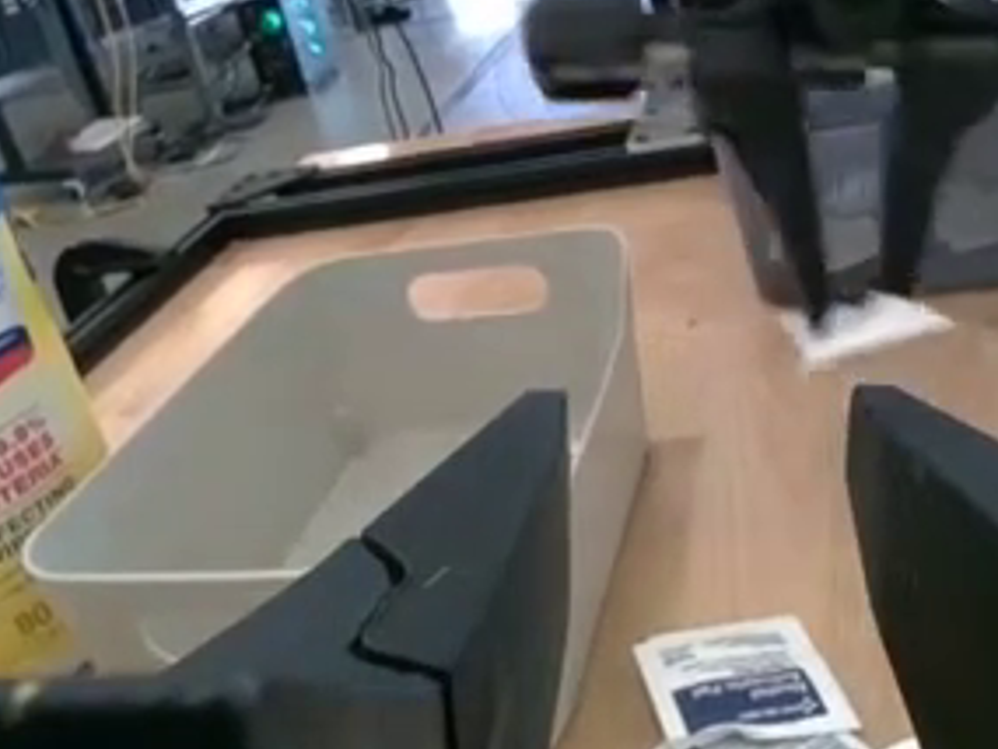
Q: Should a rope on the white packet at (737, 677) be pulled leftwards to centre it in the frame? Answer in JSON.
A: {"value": "yes"}
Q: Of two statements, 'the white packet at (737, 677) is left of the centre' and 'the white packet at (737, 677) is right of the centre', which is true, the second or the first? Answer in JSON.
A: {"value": "the second"}
